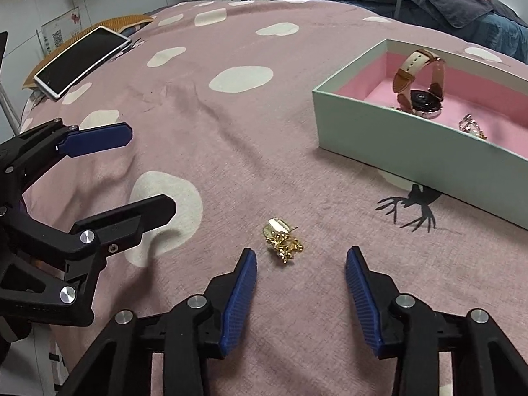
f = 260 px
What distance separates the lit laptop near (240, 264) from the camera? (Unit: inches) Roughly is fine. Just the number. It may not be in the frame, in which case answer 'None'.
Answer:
None
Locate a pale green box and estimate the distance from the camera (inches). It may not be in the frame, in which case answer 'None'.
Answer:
(450, 152), 5 inches
